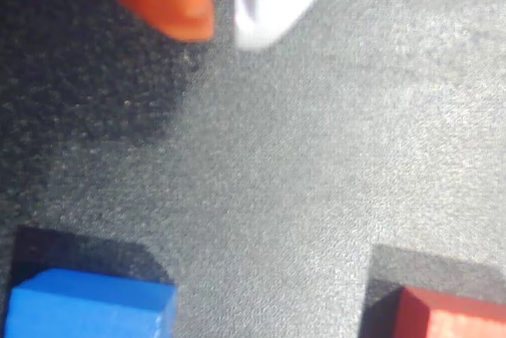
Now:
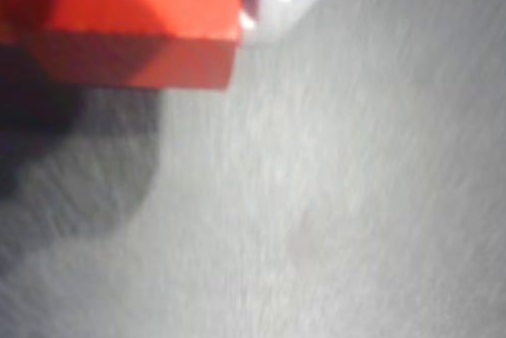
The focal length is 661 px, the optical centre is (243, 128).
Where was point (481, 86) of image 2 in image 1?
out of view
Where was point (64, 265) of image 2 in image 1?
out of view
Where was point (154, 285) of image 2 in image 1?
out of view
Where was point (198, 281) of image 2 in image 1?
out of view
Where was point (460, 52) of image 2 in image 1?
out of view
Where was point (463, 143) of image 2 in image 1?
out of view
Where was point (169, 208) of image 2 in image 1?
out of view
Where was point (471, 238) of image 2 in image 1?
out of view
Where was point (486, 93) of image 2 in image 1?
out of view
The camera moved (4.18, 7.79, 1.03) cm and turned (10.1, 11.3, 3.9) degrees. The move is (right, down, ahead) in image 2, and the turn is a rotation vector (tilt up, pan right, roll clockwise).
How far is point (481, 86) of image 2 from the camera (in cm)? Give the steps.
In image 1: out of view, so can't triangulate
Depth ≈ 15.1 cm
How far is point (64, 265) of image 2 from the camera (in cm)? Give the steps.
In image 1: out of view, so can't triangulate
Depth ≈ 12.4 cm
